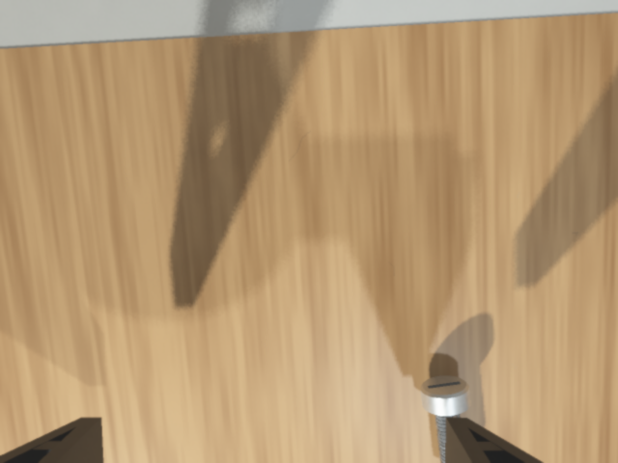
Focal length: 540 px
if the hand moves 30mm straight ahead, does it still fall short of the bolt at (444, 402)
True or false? False.
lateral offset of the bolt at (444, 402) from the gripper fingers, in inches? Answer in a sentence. In the left-right direction, the bolt at (444, 402) is displaced from the claw by 1.5in right.
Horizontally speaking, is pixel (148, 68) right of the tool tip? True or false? False.
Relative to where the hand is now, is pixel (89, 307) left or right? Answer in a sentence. Aligning the TCP with pixel (89, 307) requires a shift to the left.
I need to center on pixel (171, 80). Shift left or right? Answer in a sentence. To center on pixel (171, 80), the arm must translate left.
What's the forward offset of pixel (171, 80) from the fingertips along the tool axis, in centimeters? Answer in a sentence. The forward offset of pixel (171, 80) from the gripper's fingertips along the tool axis is 1.7cm.
